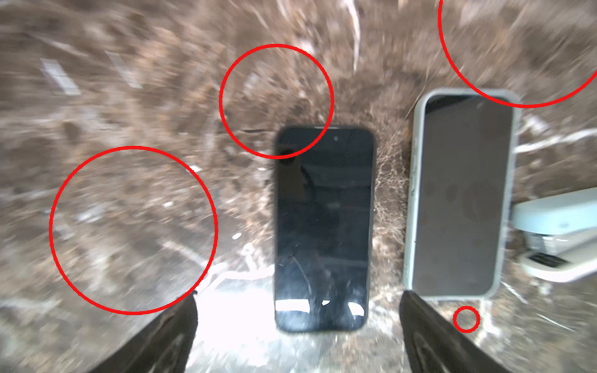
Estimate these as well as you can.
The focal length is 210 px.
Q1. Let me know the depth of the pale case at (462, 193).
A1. approximately 0.159 m

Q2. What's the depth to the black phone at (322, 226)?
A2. approximately 0.157 m

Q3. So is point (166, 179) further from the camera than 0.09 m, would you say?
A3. yes

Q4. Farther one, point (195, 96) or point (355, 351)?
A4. point (355, 351)

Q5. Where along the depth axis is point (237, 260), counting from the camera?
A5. approximately 0.162 m

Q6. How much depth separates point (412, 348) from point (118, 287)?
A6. approximately 0.074 m

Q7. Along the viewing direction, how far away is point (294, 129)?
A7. approximately 0.154 m

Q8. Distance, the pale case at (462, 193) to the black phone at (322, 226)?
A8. approximately 0.109 m

